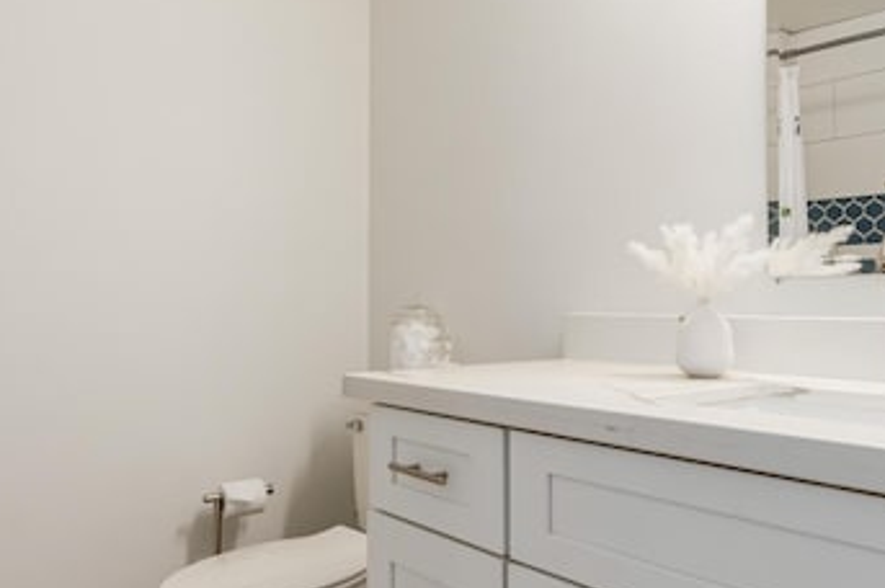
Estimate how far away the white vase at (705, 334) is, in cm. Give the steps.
Edge pixels: (705, 299), (705, 379)
Actual size ≈ 13.6 cm
Apparent size = 379 − 299 = 80 px
Focal length ≈ 790 px
Distance from the camera = focal length × actual size / apparent size = 790 × 13.6 / 80 = 134.3 cm
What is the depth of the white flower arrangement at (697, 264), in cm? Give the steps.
Edge pixels: (636, 260), (767, 245)
Actual size ≈ 22.6 cm
Apparent size = √((767 − 636)² + (260 − 245)²) = 132 px
Distance from the camera = focal length × actual size / apparent size = 790 × 22.6 / 132 = 135.3 cm
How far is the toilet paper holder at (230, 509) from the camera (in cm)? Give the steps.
Edge pixels: (274, 488), (212, 553)
Actual size ≈ 23.1 cm
Apparent size = √((274 − 212)² + (553 − 488)²) = 90 px
Distance from the camera = focal length × actual size / apparent size = 790 × 23.1 / 90 = 202.8 cm
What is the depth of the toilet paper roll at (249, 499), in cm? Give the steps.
Edge pixels: (218, 491), (274, 491)
Actual size ≈ 14.4 cm
Apparent size = 274 − 218 = 56 px
Distance from the camera = focal length × actual size / apparent size = 790 × 14.4 / 56 = 203.1 cm
